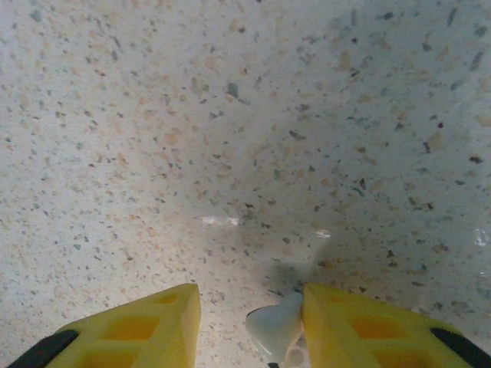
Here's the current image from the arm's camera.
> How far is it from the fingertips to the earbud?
Approximately 1.0 cm
